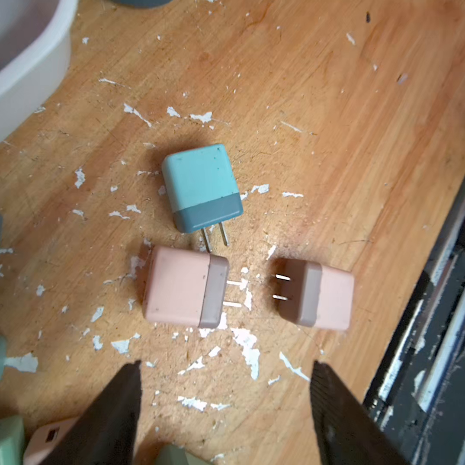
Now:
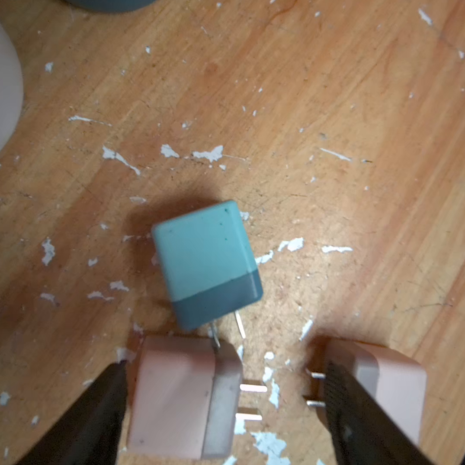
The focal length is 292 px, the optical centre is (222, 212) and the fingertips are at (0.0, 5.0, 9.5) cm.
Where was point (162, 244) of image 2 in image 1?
[172, 168]
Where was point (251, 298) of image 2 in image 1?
[235, 213]
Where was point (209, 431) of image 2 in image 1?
[205, 304]
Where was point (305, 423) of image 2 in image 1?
[270, 323]
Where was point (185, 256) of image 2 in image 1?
[189, 177]
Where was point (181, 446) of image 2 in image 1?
[185, 314]
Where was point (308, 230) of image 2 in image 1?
[272, 179]
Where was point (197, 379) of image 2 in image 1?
[197, 265]
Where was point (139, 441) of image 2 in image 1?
[154, 309]
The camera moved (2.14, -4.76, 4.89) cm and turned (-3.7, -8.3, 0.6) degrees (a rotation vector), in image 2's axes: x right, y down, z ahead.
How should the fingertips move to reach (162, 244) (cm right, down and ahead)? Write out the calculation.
Same point in image 1: (172, 168)
Lens distortion: small
Without the rotation = (172, 168) rotated by (3.7, 8.3, -0.6) degrees = (214, 150)
Disparity in y = 150 - 244 = -94 px
Pixels from centre = 150 - 212 = -62 px
Depth = (focal length * move down - pixels from centre * move ahead) / disparity = (292 * (-4.76) - (-62) * 4.89) / (-94) = (-1389.92 - (-303.18)) / (-94) = -1086.74 / (-94) = 11.6 cm
Right of the camera = (x - centre x) * depth / focal length = (162 - 222) * 11.6 / 292 = -2.4 cm
Down from the camera = (y - centre y) * depth / focal length = (244 - 212) * 11.6 / 292 = 1.3 cm
From the fingertips = (right, down, depth) - fingertips = (-2.4, 1.3, 11.6) - (0.0, 5.0, 9.5) = (-2.4, -3.7, 2.1) cm
Would closing now pinch that exact spot? no
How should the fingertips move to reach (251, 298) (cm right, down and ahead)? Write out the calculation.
Same point in image 1: (235, 213)
Lens distortion: small
Without the rotation = (235, 213) rotated by (3.7, 8.3, -0.6) degrees = (278, 194)
Disparity in y = 194 - 298 = -104 px
Pixels from centre = 194 - 212 = -18 px
Depth = (focal length * move down - pixels from centre * move ahead) / disparity = (292 * (-4.76) - (-18) * 4.89) / (-104) = (-1389.92 - (-88.02)) / (-104) = -1301.9 / (-104) = 12.5 cm
Right of the camera ≈ 1.2 cm
Down from the camera ≈ 3.5 cm
From the fingertips = (right, down, depth) - fingertips = (1.2, 3.5, 12.5) - (0.0, 5.0, 9.5) = (1.2, -1.5, 3.0) cm
Would closing now pinch that exact spot? no
